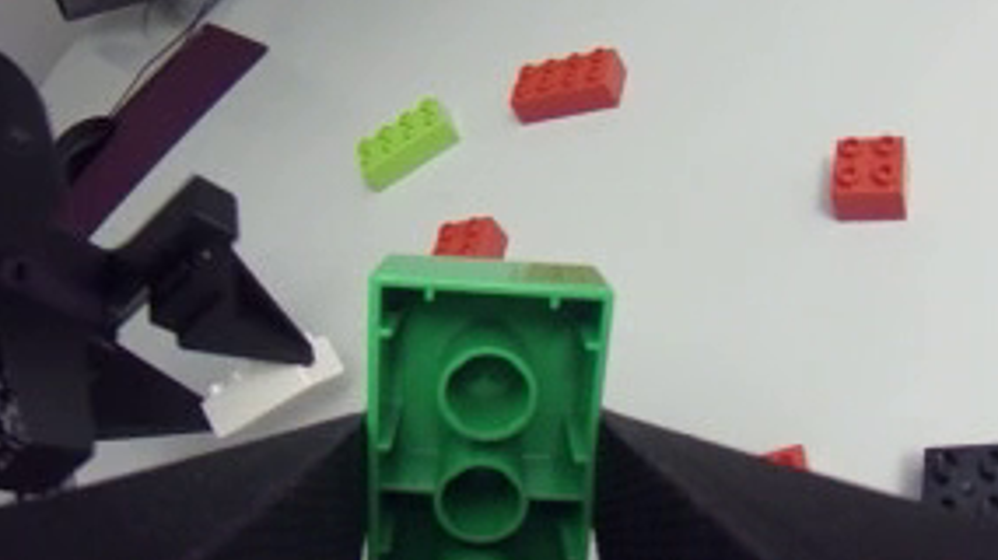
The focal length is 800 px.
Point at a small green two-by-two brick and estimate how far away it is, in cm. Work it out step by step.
Pixel: (418, 138)
Opposite edges: (363, 171), (447, 115)
Apparent size = √((447 - 363)² + (171 - 115)²) = 101 px
Actual size ≈ 6.4 cm
Distance from the camera = focal length · actual size / apparent size = 800 · 6.4 / 101 = 50.7 cm
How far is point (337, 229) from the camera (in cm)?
50.6
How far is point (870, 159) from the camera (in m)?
0.308
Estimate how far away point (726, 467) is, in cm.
7.7
